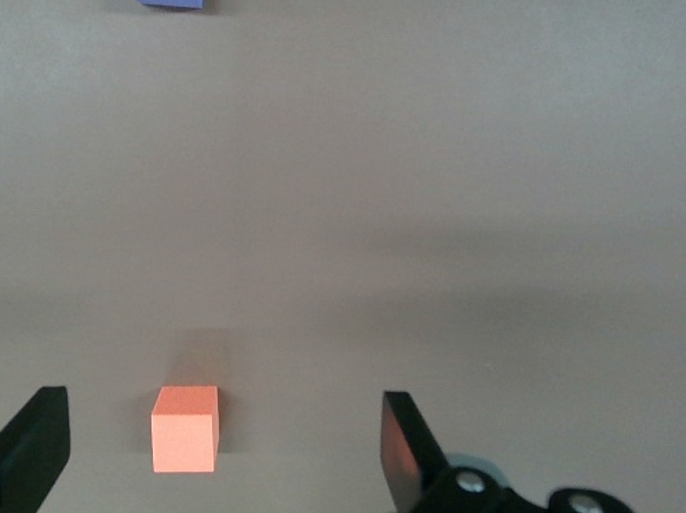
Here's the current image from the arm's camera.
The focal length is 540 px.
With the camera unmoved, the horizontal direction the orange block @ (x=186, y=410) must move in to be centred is right.
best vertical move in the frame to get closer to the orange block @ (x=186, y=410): down
